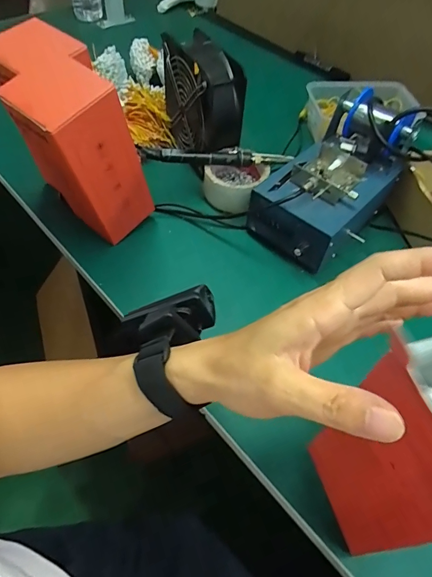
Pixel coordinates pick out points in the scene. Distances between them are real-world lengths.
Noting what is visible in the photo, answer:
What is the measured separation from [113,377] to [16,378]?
9.5 centimetres

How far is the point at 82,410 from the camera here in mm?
270

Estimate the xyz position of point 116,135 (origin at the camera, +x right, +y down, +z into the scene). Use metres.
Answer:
(-0.097, -0.150, 0.367)

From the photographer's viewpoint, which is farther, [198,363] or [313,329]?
[198,363]

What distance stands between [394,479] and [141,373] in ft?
0.542

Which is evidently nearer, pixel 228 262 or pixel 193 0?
pixel 228 262

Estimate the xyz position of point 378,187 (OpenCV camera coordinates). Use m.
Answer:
(0.200, -0.124, 0.464)

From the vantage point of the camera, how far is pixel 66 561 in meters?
0.385

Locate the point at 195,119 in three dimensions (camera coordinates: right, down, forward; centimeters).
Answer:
(-2.8, -23.2, 51.3)

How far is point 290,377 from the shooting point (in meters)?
0.192

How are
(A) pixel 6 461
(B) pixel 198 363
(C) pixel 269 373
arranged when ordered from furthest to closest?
(A) pixel 6 461
(B) pixel 198 363
(C) pixel 269 373

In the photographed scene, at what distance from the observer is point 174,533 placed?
43.5cm

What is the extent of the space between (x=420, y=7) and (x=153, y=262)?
0.877m

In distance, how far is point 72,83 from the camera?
0.346 meters

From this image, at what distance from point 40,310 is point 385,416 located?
1019 mm

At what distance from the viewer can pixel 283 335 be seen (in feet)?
0.687

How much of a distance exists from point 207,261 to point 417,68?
0.876m

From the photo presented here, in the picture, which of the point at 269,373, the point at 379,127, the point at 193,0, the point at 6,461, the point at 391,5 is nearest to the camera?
the point at 269,373

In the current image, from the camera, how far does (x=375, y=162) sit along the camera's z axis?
1.557ft

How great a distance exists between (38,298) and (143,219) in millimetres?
638

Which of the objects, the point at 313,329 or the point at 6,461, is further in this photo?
the point at 6,461

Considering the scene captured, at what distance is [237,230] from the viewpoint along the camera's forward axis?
507mm

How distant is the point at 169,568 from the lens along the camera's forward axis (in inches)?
16.04
